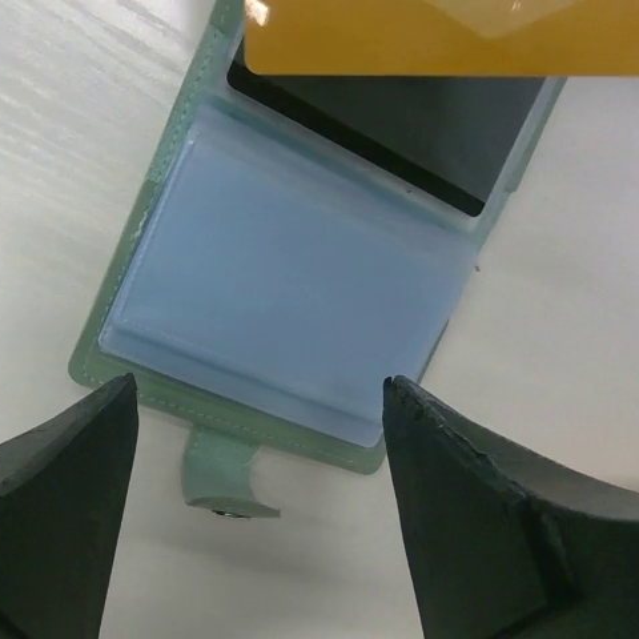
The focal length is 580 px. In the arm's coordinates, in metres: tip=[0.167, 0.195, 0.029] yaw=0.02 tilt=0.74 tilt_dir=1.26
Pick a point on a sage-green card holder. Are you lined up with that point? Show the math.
Sage-green card holder: at (304, 233)
Going straight down, the gripper lands at: (240, 367)
Gap right in the picture: about 0.020 m
Gap up in the picture: about 0.039 m
Picture right, in the arm's axes = (cos(yaw), sin(yaw)) = (cos(0.02), sin(0.02)) = (1.000, 0.020)
Picture up, in the arm's axes = (-sin(yaw), cos(yaw)) = (-0.020, 1.000)
Move = gap right * picture right + gap up * picture up = 0.020 * (1.000, 0.020) + 0.039 * (-0.020, 1.000) = (0.019, 0.039) m
Goal = tip + move = (0.167, 0.195) + (0.019, 0.039) = (0.186, 0.234) m
Length of the move = sqrt(0.019^2 + 0.039^2) = 0.043 m
Lined up (within 0.02 m)? 0.043 >= 0.02, so no
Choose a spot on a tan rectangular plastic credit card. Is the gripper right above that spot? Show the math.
Tan rectangular plastic credit card: at (308, 36)
Going straight down, the gripper lands at: (240, 367)
Gap right in the picture: about 0.004 m
Gap up in the picture: about 0.079 m
Picture right, in the arm's axes = (cos(yaw), sin(yaw)) = (cos(0.02), sin(0.02)) = (1.000, 0.020)
Picture up, in the arm's axes = (-sin(yaw), cos(yaw)) = (-0.020, 1.000)
Move = gap right * picture right + gap up * picture up = 0.004 * (1.000, 0.020) + 0.079 * (-0.020, 1.000) = (0.002, 0.079) m
Goal = tip + move = (0.167, 0.195) + (0.002, 0.079) = (0.169, 0.274) m
Length of the move = sqrt(0.002^2 + 0.079^2) = 0.079 m
Lined up (within 0.02 m)? 0.079 >= 0.02, so no
